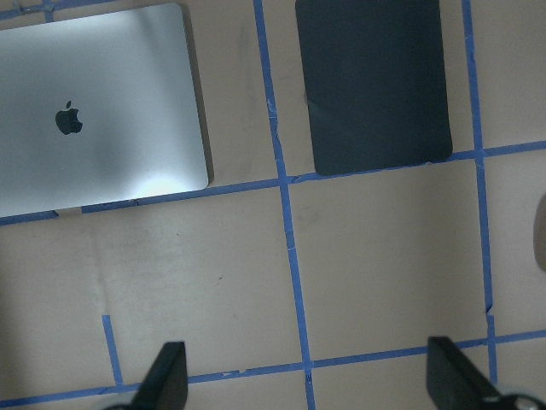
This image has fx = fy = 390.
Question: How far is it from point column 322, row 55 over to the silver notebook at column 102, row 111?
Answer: 0.266 m

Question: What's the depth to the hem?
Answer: I don't see the hem anywhere in the frame.

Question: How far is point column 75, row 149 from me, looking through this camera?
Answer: 0.468 m

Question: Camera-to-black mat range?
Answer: 0.462 m

